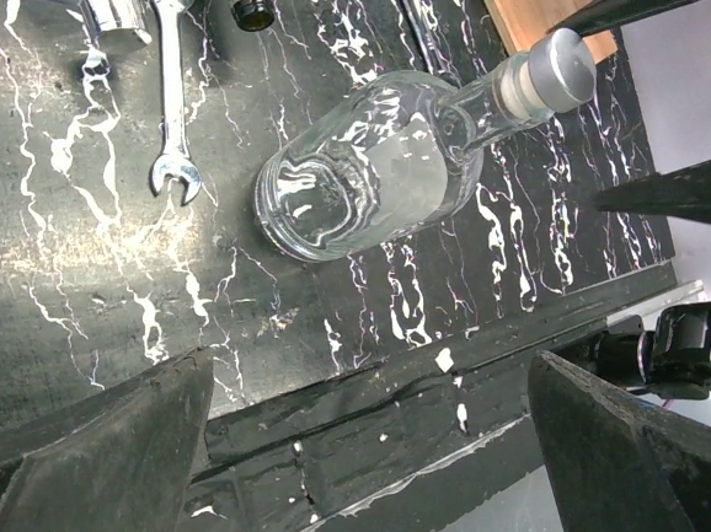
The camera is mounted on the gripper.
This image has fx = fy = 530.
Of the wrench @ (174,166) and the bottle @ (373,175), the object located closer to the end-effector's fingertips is the bottle.
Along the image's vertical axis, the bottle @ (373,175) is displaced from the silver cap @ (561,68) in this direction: down.
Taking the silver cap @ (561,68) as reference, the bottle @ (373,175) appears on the left side in the photo.
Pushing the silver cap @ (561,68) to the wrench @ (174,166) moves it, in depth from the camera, farther
